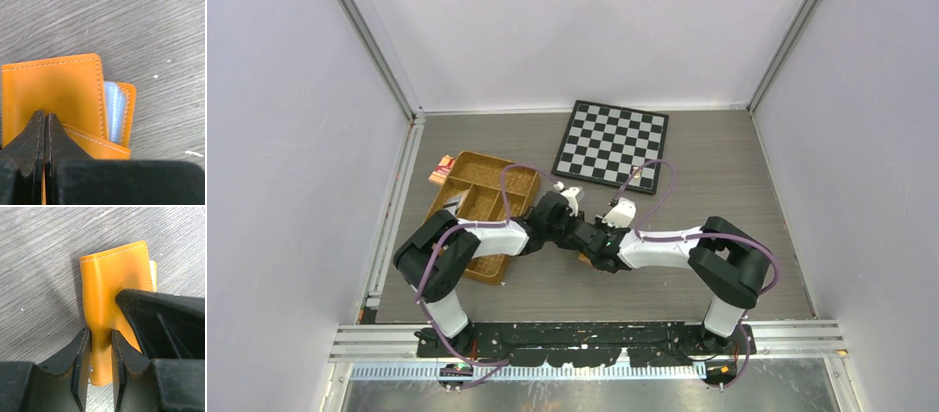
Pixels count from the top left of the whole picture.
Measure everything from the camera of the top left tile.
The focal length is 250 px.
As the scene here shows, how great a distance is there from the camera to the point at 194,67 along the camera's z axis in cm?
16.0

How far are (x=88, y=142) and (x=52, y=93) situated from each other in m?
0.036

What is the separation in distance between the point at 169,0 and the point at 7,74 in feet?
0.355

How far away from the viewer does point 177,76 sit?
16.0 cm

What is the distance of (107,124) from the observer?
0.150 metres

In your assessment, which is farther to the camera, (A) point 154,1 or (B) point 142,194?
(A) point 154,1

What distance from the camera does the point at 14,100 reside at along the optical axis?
14.6 cm

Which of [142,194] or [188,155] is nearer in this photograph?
[142,194]

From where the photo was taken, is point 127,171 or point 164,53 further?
point 164,53

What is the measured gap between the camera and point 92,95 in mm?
145

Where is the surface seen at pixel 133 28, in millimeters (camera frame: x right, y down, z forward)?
(19, -46, 159)

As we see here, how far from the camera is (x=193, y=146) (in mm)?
163

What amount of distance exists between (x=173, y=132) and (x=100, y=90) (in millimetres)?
53

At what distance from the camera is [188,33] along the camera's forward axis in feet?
0.519

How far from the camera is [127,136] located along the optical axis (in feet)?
0.520

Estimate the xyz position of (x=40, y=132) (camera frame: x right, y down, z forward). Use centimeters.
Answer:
(-2.8, 1.4, 10.8)

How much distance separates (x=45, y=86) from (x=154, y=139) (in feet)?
0.245
